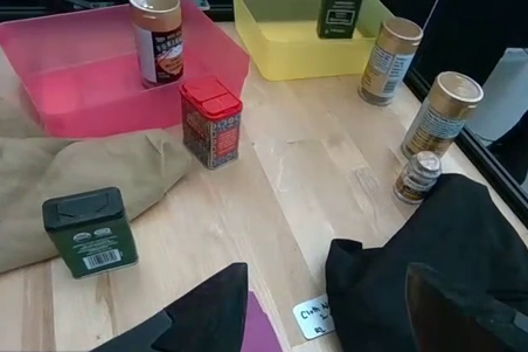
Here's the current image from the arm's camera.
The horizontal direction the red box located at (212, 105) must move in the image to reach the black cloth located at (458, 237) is right.
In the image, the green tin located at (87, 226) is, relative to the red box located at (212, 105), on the left.
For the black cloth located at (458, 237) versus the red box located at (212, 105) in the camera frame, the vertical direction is down.
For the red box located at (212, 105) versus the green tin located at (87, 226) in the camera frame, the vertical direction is up.
